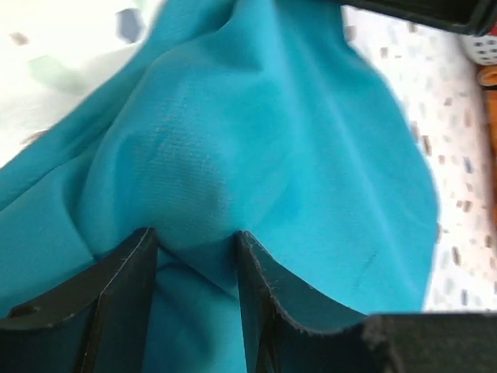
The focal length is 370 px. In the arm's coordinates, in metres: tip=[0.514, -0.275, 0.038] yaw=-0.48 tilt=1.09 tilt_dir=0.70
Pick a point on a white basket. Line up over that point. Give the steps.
White basket: pixel (485, 49)
Spot straight below the gripper: (195, 237)
Error right in the picture: about 0.362 m
Error up in the picture: about 0.185 m
Picture right, in the arm's axes = (cos(yaw), sin(yaw)) = (cos(-0.48), sin(-0.48)) = (0.887, -0.462)
Picture up, in the arm's axes = (-sin(yaw), cos(yaw)) = (0.462, 0.887)
Move = error right * picture right + error up * picture up = 0.362 * (0.887, -0.462) + 0.185 * (0.462, 0.887) = (0.407, -0.003) m
Target = tip + move = (0.514, -0.275) + (0.407, -0.003) = (0.921, -0.278) m
Length of the move = sqrt(0.407^2 + (-0.003)^2) = 0.407 m
Lined up to begin with (within 0.02 m)? 0.407 >= 0.02, so no
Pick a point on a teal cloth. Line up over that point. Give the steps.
Teal cloth: pixel (247, 120)
Spot straight below the gripper: (195, 237)
Error right in the picture: about 0.010 m
Error up in the picture: about 0.045 m
Picture right, in the arm's axes = (cos(yaw), sin(yaw)) = (cos(-0.48), sin(-0.48)) = (0.887, -0.462)
Picture up, in the arm's axes = (-sin(yaw), cos(yaw)) = (0.462, 0.887)
Move = error right * picture right + error up * picture up = 0.010 * (0.887, -0.462) + 0.045 * (0.462, 0.887) = (0.030, 0.035) m
Target = tip + move = (0.514, -0.275) + (0.030, 0.035) = (0.544, -0.240) m
Length of the move = sqrt(0.030^2 + 0.035^2) = 0.046 m
Lined up to begin with (within 0.02 m)? 0.046 >= 0.02, so no
